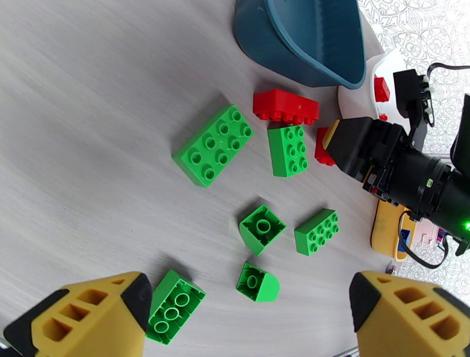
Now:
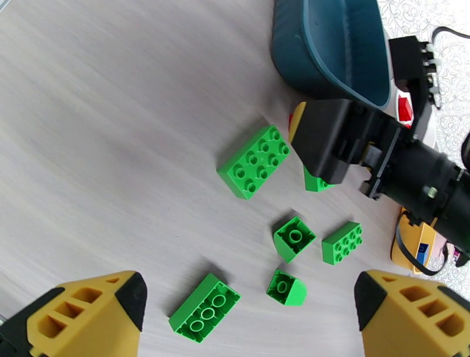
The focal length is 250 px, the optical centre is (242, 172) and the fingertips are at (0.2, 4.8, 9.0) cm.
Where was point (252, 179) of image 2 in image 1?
[210, 164]
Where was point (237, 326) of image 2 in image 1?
[207, 325]
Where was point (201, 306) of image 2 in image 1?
[164, 306]
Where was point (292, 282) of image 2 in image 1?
[263, 276]
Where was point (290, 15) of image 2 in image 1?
out of view
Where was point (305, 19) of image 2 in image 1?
out of view
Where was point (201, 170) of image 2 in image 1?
[155, 156]
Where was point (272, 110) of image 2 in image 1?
[233, 87]
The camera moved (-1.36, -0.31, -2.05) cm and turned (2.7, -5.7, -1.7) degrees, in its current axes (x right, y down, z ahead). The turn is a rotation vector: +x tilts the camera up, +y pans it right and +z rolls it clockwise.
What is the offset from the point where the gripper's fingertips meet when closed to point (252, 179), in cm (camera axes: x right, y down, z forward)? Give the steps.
Same point in image 1: (210, 164)
Lens distortion: small
With the camera's turn undone = (210, 164) rotated by (-2.7, 5.7, 1.7) degrees = (235, 175)
Parallax in x = 235 - 252 = -17 px
Pixels from centre = 235 - 242 = -7 px
Depth = (focal length × move right - pixels from centre × move ahead) / parallax = (250 × (-1.36) - (-7) × (-2.05)) / (-17) = (-340 - 14.35) / (-17) = -354.35 / (-17) = 20.8 cm
Right of the camera = (x - centre x) × depth / focal length = (252 - 242) × 20.8 / 250 = 0.8 cm
Down from the camera = (y - centre y) × depth / focal length = (179 - 172) × 20.8 / 250 = 0.6 cm
Offset = (right, down, depth) - fingertips = (0.8, 0.6, 20.8) - (0.2, 4.8, 9.0) = (0.6, -4.2, 11.8) cm
If I closed now, would that point be between the fingertips? no
